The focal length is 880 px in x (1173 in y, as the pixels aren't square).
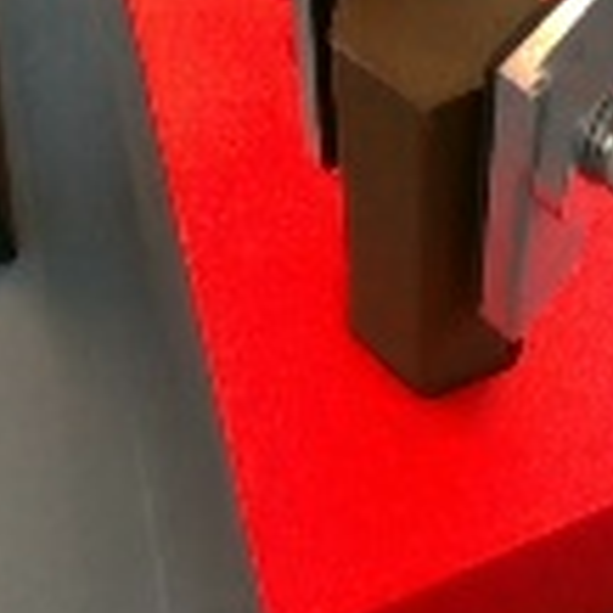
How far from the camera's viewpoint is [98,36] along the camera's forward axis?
273 millimetres

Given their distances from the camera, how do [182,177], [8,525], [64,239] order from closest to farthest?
[182,177] → [8,525] → [64,239]

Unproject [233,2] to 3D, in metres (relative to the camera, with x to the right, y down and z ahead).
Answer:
(-0.016, -0.051, 0.203)

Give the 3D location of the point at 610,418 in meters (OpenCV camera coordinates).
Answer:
(0.053, 0.015, 0.148)

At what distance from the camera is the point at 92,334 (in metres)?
0.22

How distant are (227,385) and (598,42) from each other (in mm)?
79

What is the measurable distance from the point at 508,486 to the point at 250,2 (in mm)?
105

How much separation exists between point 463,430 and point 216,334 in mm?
46

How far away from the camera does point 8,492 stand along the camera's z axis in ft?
0.67

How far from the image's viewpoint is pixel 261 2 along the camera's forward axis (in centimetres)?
20.3

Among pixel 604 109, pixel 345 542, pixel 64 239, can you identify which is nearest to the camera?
pixel 604 109

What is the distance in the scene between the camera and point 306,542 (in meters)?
0.14

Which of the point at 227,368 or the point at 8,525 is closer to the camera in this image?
the point at 227,368

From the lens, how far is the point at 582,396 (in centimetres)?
15.1

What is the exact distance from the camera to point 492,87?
0.365ft

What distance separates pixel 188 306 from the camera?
0.23m

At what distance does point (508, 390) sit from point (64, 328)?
0.392 ft

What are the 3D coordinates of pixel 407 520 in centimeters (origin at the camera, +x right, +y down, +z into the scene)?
(1.7, 2.6, 14.2)

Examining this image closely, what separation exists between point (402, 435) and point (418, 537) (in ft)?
0.05

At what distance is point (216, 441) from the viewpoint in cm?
20.7

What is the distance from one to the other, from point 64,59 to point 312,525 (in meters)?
0.17

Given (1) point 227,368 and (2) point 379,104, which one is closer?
(2) point 379,104

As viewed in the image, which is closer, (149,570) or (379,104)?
(379,104)
